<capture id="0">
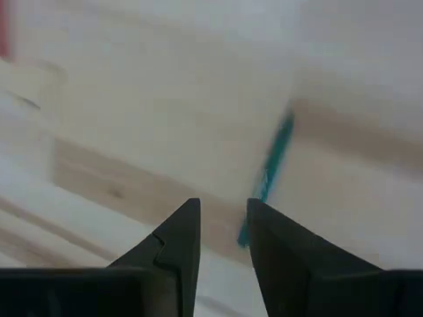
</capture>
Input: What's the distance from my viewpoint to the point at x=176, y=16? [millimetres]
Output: The point at x=176, y=16 sits about 174 millimetres away.
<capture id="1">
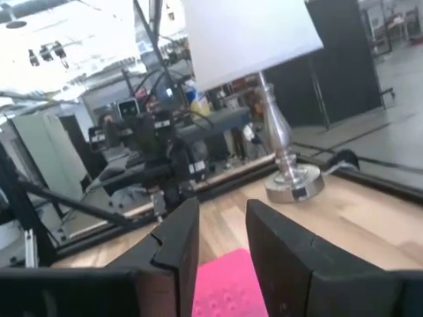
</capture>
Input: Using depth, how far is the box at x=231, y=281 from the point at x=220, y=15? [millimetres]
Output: It's about 445 millimetres.
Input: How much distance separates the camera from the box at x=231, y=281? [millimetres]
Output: Close to 334 millimetres.
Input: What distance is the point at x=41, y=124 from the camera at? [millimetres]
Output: Its depth is about 3941 millimetres.
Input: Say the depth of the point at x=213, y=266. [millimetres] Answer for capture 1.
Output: Close to 374 millimetres.
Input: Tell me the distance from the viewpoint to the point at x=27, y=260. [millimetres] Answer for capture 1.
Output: Looks like 656 millimetres.
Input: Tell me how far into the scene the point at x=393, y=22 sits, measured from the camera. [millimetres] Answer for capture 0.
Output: The point at x=393, y=22 sits about 149 millimetres away.
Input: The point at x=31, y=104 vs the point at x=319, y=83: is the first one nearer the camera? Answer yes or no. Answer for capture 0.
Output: no
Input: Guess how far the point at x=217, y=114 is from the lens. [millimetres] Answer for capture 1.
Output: It's about 1464 millimetres away.
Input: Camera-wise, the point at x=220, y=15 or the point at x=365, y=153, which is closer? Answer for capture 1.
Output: The point at x=220, y=15 is in front.
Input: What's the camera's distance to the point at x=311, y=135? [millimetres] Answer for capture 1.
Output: It's about 4263 millimetres away.
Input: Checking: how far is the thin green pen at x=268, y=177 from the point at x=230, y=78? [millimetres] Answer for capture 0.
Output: Roughly 65 millimetres.
